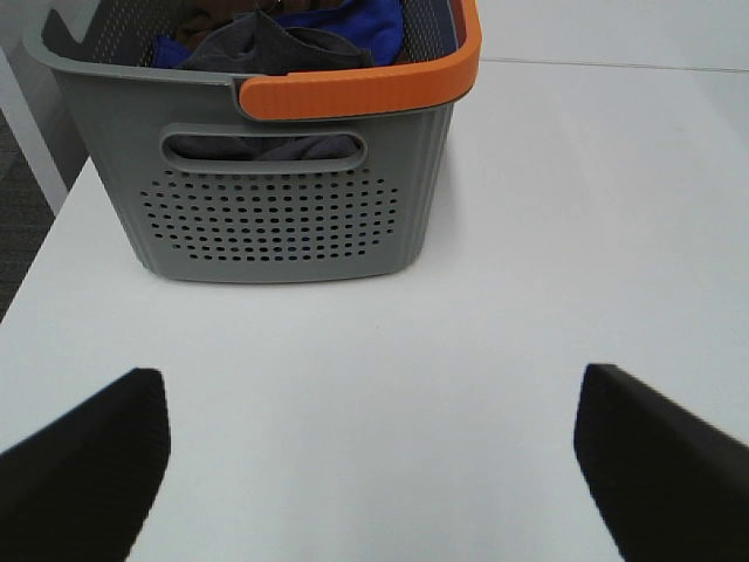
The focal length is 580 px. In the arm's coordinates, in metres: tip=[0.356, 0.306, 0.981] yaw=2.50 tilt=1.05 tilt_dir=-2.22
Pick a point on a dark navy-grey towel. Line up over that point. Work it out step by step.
Dark navy-grey towel: pixel (275, 48)
Spot straight below the gripper: below the picture
Gap right in the picture ≈ -0.073 m
Gap up in the picture ≈ 0.380 m
Picture right, in the arm's axes = (cos(yaw), sin(yaw)) = (cos(2.50), sin(2.50)) = (-0.801, 0.598)
Picture up, in the arm's axes = (-sin(yaw), cos(yaw)) = (-0.598, -0.801)
Move = gap right · picture right + gap up · picture up = -0.073 · (-0.801, 0.598) + 0.380 · (-0.598, -0.801) = (-0.169, -0.348) m
Goal = tip + move = (0.356, 0.306) + (-0.169, -0.348) = (0.187, -0.042) m
Distance to move = √((-0.169)² + (-0.348)²) = 0.387 m
Lined up already (within 0.02 m)? 0.387 ≥ 0.02, so no
